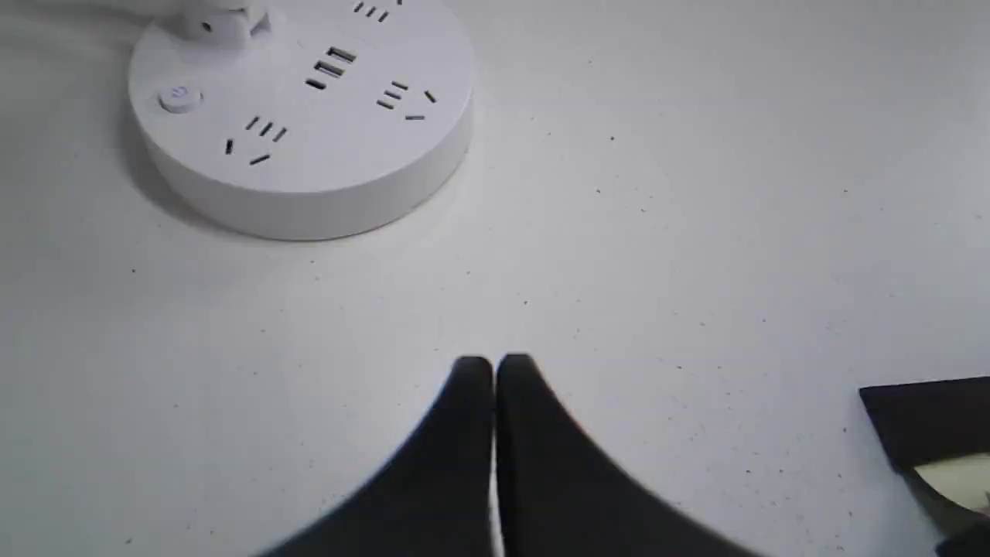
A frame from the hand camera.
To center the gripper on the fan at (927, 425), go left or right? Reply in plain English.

To bring the tool in line with the fan at (927, 425), nudge it right.

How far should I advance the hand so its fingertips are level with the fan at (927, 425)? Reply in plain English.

Along the gripper's pointing direction, the fan at (927, 425) lies ahead of the fingertips by 12.0 centimeters.

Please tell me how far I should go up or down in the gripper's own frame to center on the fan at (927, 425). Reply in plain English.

In the gripper's frame, the vertical correction needed to align with the fan at (927, 425) is 8.9 centimeters down.

